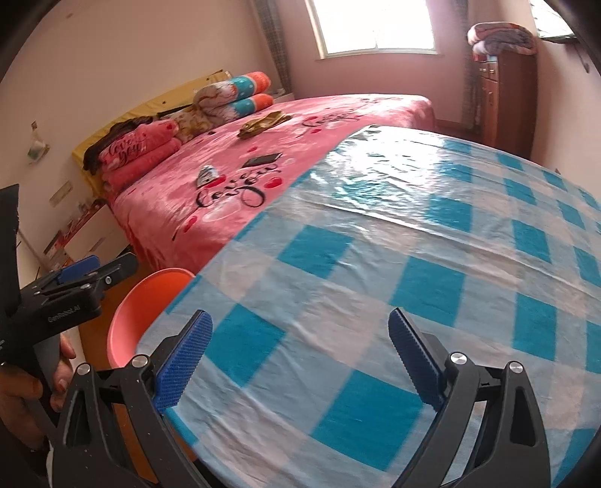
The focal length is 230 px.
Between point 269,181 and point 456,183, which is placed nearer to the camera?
point 456,183

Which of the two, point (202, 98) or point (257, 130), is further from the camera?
point (202, 98)

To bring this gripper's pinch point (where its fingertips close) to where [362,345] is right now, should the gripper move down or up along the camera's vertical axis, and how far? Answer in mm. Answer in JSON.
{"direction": "down", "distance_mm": 32}

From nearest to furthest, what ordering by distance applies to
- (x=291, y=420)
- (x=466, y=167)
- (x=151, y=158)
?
(x=291, y=420), (x=466, y=167), (x=151, y=158)

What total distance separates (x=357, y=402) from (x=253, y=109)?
2.256 m

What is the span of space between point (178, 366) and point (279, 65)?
11.079 feet

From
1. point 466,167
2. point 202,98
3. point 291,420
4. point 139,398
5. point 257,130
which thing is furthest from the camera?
point 202,98

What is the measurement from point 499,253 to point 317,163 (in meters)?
0.287

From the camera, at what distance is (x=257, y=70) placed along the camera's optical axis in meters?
2.360

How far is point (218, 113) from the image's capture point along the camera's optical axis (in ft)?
5.629

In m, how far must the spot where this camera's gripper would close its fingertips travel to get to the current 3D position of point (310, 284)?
0.068

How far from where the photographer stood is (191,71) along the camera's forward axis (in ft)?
5.700

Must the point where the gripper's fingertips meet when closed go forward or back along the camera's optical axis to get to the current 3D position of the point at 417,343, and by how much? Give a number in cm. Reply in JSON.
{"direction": "back", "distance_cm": 5.0}

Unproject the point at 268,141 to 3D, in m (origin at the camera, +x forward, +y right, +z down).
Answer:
(0.918, -0.148, -0.463)

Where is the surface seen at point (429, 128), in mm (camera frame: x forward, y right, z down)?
(1185, 818, -771)

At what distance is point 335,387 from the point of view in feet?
0.435

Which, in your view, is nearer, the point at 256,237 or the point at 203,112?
the point at 256,237

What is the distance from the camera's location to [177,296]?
21.4cm

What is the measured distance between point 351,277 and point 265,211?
0.145 metres

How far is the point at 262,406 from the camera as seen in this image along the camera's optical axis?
0.130 m

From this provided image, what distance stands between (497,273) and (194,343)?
23.8cm

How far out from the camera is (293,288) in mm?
198

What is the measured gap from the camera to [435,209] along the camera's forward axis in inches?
9.05

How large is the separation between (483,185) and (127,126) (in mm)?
2042

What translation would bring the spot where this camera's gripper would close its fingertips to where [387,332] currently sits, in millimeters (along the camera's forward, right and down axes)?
(23, 60, 24)

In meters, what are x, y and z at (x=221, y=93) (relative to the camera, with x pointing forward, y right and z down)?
(1.547, -0.686, -1.311)

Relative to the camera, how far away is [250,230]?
26.5cm
